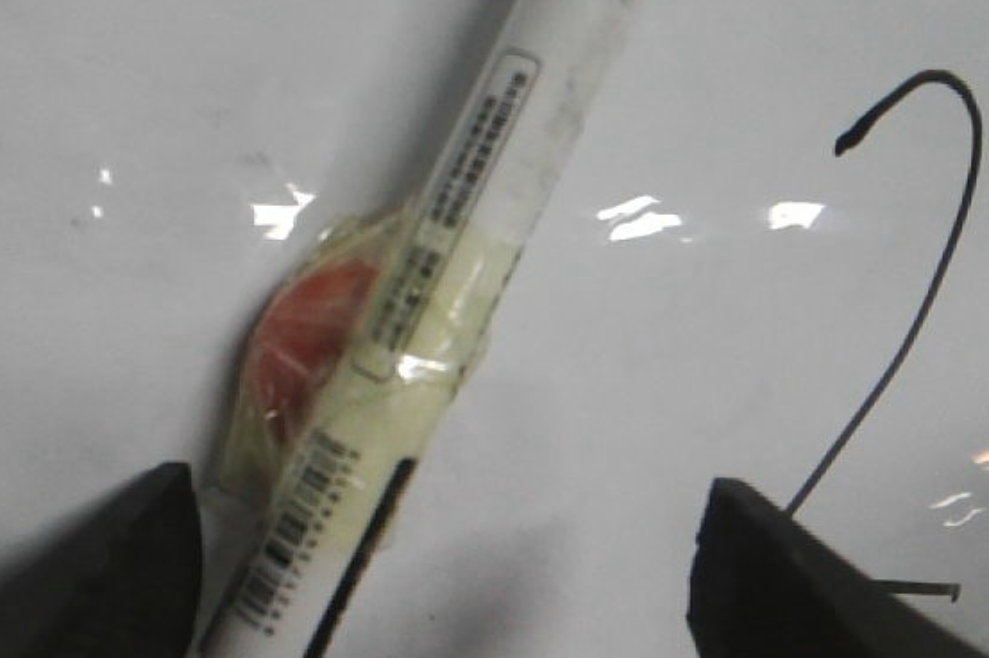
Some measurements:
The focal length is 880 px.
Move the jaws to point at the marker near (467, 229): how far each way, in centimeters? Right: 0.2 cm and up: 4.2 cm
